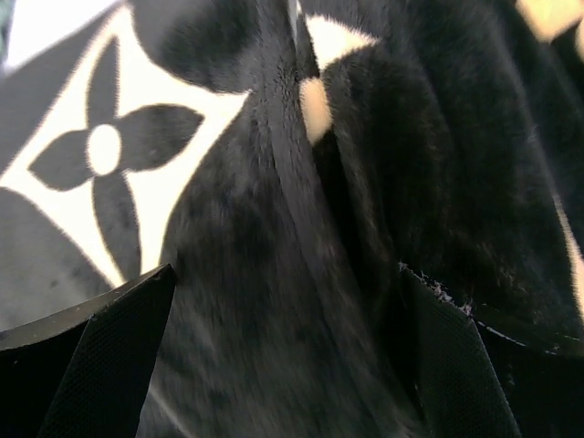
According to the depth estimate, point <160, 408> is 149 mm from the camera.
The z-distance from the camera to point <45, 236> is 181 mm.
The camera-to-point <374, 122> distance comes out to 129 mm.
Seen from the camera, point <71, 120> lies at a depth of 179 mm.
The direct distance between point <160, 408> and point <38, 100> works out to 167 mm.
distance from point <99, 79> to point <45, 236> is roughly 84 mm
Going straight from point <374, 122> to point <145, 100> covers 107 mm.
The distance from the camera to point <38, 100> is 187 mm.
